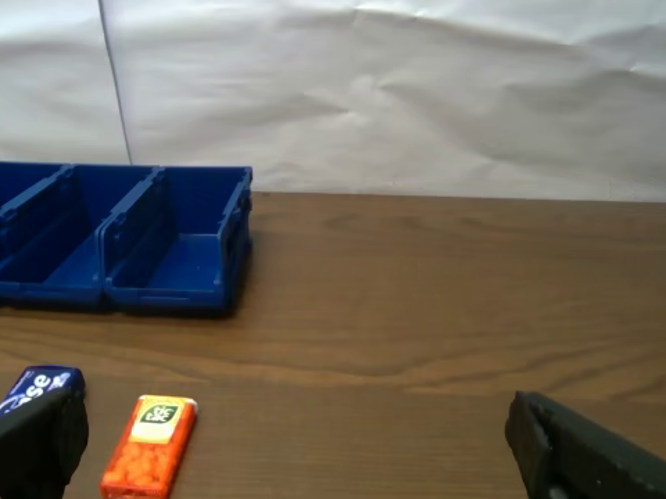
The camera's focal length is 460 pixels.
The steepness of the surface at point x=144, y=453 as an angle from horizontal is 7 degrees.
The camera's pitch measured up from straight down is 60 degrees.
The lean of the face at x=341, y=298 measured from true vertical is 90 degrees.
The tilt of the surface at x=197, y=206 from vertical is 2 degrees.
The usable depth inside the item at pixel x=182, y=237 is 7.9 centimeters.
